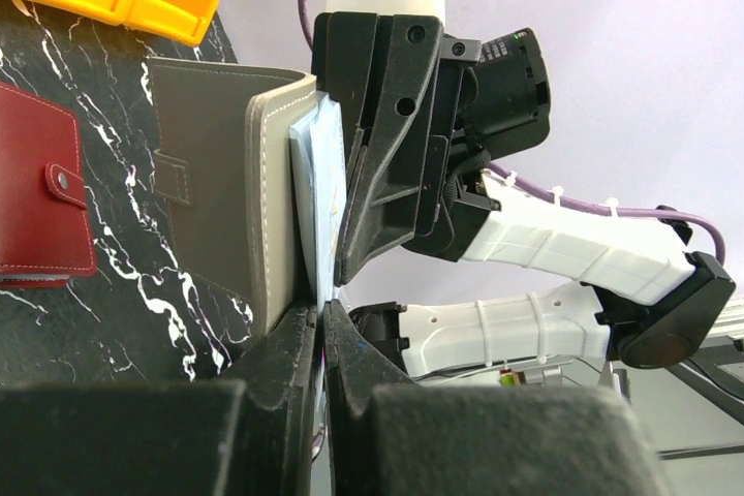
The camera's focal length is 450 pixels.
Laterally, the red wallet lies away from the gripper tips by 0.164 m left.
